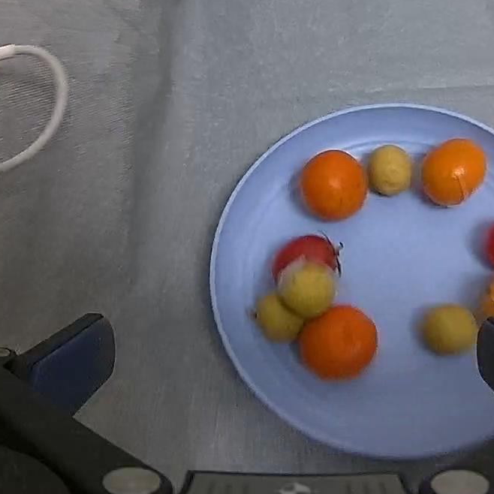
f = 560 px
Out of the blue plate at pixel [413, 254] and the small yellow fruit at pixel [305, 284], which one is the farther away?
The more distant is the blue plate.
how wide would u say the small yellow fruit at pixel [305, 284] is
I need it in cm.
Approximately 2.8 cm.
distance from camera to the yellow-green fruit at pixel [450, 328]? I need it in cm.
Its depth is about 26.3 cm.
